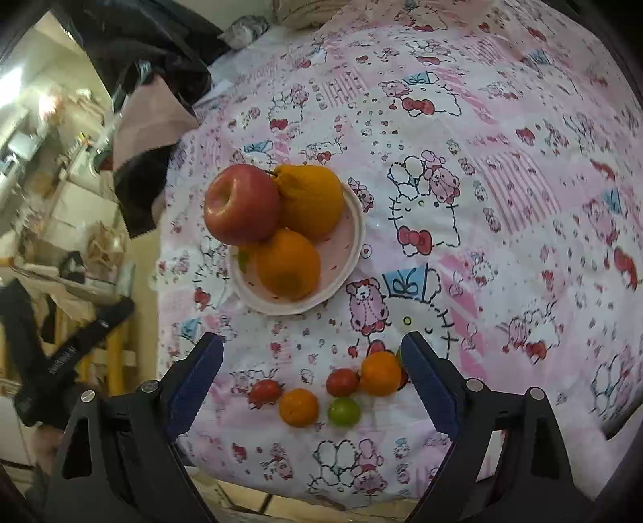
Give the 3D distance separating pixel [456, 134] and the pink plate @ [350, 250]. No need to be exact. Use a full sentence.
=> The vector from pixel [456, 134] to the pink plate @ [350, 250] has a length of 22 centimetres.
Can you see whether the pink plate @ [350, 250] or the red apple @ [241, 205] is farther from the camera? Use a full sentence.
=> Of the two, the pink plate @ [350, 250] and the red apple @ [241, 205], the farther is the pink plate.
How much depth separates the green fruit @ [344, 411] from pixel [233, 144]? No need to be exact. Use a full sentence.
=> The depth gap between the green fruit @ [344, 411] and the farther pixel [233, 144] is 25 centimetres.
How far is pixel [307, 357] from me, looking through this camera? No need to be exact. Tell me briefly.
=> From the lens, pixel [307, 357] is about 28 centimetres away.
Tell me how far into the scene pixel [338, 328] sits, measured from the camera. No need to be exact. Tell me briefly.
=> Pixel [338, 328] has a depth from the camera of 27 centimetres.
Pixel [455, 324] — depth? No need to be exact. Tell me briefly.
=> From the lens, pixel [455, 324] is about 21 centimetres away.
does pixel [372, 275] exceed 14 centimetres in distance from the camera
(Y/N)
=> Y.
